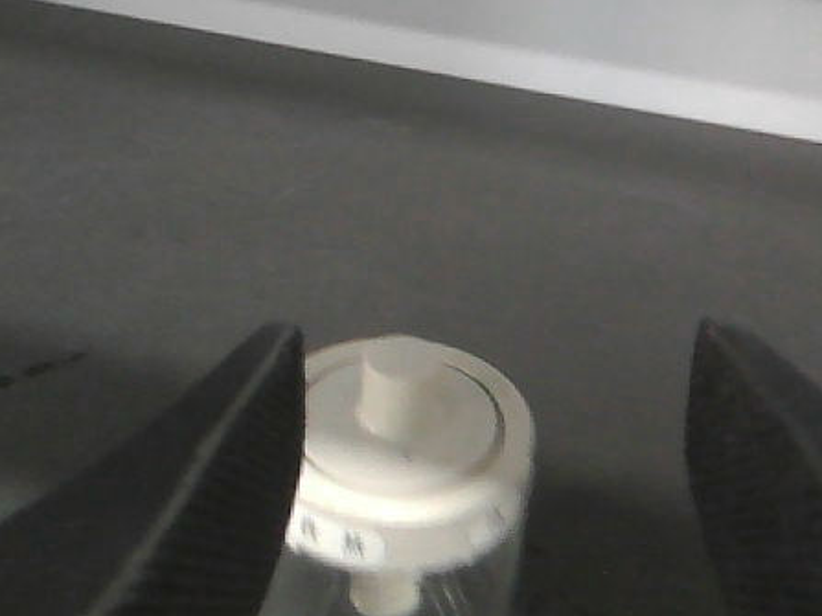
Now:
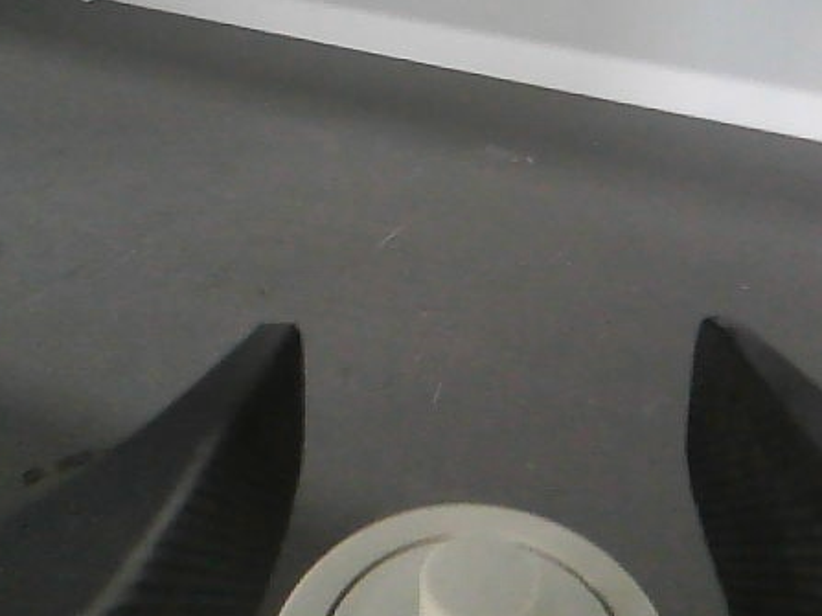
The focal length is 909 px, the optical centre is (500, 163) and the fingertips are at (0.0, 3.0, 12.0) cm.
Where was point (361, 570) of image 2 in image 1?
[319, 374]
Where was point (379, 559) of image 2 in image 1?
[332, 367]
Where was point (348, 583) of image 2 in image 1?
[311, 382]
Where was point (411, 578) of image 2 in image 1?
[355, 372]
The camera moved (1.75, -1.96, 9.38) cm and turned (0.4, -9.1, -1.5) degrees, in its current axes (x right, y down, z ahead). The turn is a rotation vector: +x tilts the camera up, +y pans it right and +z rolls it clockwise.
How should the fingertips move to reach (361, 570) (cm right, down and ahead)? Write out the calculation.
Match in image 1: (319, 374)
Lens distortion: small
Corrected for the turn = (319, 374) rotated by (-0.4, 9.1, 1.5) degrees = (460, 374)
Shift in y = 374 − 570 = -196 px
Pixels from centre = 374 − 163 = 211 px
Depth = (focal length × move down − pixels from centre × move ahead) / shift = (909 × (-1.96) − 211 × 9.38) / (-196) = (-1781.64 − 1979.18) / (-196) = -3760.82 / (-196) = 19.2 cm
Right of the camera = (x − centre x) × depth / focal length = (361 − 500) × 19.2 / 909 = -2.9 cm
Down from the camera = (y − centre y) × depth / focal length = (570 − 163) × 19.2 / 909 = 8.6 cm
Offset = (right, down, depth) − fingertips = (-2.9, 8.6, 19.2) − (0.0, 3.0, 12.0) = (-2.9, 5.6, 7.2) cm
Between the fingers? no
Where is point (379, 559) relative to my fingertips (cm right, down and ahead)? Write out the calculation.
Match in image 1: (332, 367)
Lens distortion: small
Corrected for the turn = (332, 367) rotated by (-0.4, 9.1, 1.5) degrees = (473, 368)
Shift in y = 368 − 559 = -191 px
Pixels from centre = 368 − 163 = 205 px
Depth = (focal length × move down − pixels from centre × move ahead) / shift = (909 × (-1.96) − 205 × 9.38) / (-191) = (-1781.64 − 1922.9) / (-191) = -3704.54 / (-191) = 19.4 cm
Right of the camera = (x − centre x) × depth / focal length = (379 − 500) × 19.4 / 909 = -2.6 cm
Down from the camera = (y − centre y) × depth / focal length = (559 − 163) × 19.4 / 909 = 8.5 cm
Offset = (right, down, depth) − fingertips = (-2.6, 8.5, 19.4) − (0.0, 3.0, 12.0) = (-2.6, 5.5, 7.4) cm
Between the fingers? no
